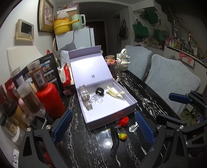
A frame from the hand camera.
> Who is nearer to the camera, the metallic clip near [86, 98] or the long black clip near [114, 140]?
the long black clip
> Who is nearer to the camera, the spot at pixel [67, 123] or the spot at pixel [140, 40]?
the spot at pixel [67, 123]
> Who is nearer to the camera, the spot at pixel [112, 111] or the spot at pixel [95, 53]?
the spot at pixel [112, 111]
> Who is nearer to the camera, the spot at pixel [97, 70] or the spot at pixel [122, 93]?
the spot at pixel [122, 93]
